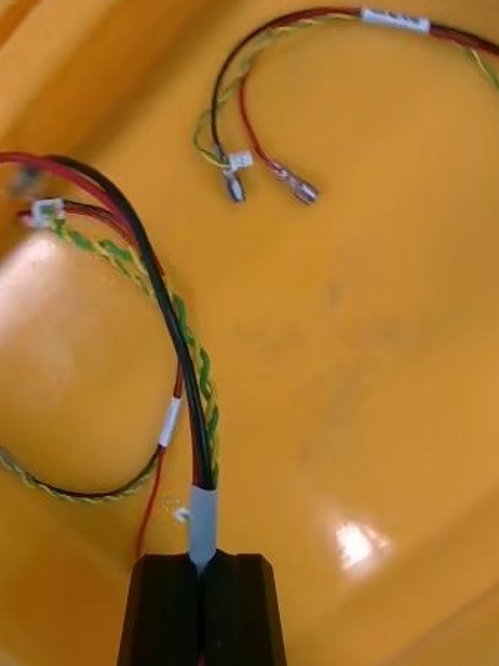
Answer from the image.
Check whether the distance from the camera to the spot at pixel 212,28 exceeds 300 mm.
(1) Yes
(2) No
(2)
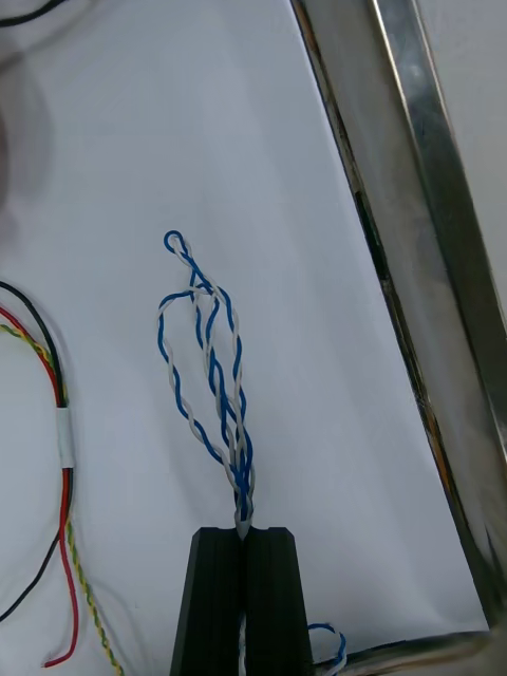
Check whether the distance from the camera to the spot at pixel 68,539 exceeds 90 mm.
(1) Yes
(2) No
(1)
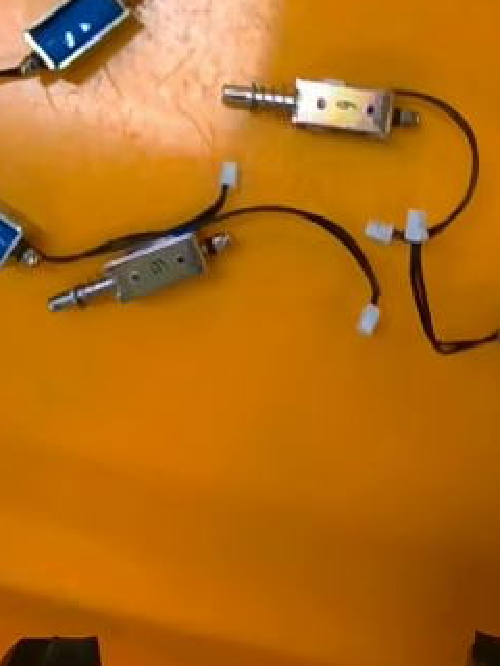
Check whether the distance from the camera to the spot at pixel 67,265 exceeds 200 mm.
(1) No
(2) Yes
(2)
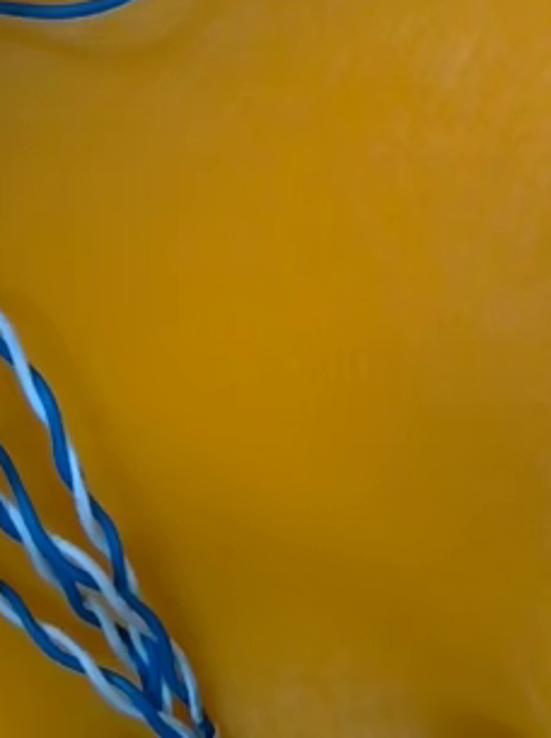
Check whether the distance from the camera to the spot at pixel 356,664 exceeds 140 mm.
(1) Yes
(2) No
(2)
